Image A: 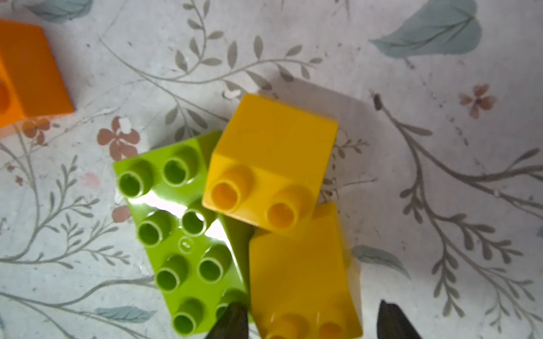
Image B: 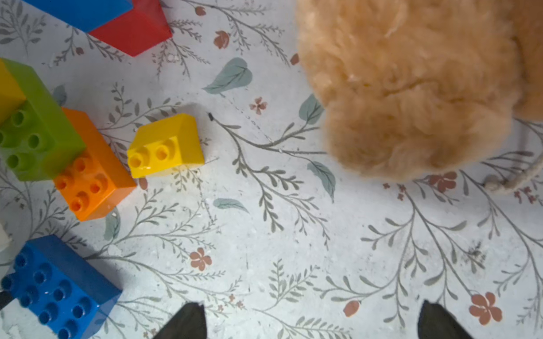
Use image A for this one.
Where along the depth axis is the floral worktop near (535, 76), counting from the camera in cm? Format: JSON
{"answer_cm": 8.4}
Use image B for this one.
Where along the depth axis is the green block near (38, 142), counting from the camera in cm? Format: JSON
{"answer_cm": 19.1}
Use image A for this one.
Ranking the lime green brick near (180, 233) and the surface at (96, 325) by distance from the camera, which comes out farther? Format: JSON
{"answer": "surface at (96, 325)"}
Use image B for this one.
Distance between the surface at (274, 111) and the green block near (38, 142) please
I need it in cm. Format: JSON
{"answer_cm": 13.6}
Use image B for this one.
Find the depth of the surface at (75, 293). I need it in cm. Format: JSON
{"answer_cm": 20.6}
